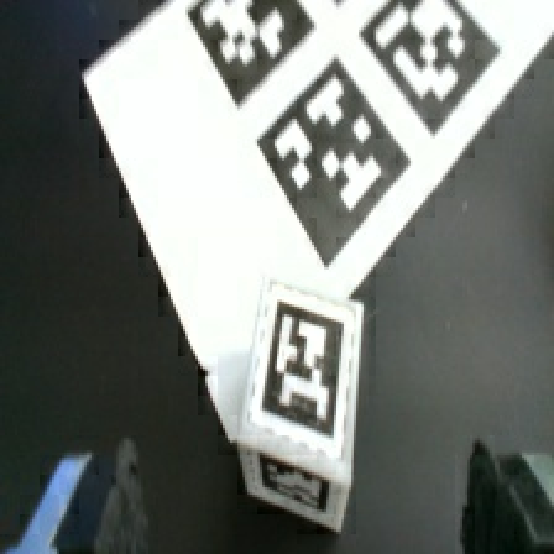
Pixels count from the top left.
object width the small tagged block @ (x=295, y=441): 3.0 cm
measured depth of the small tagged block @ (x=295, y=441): 10.4 cm
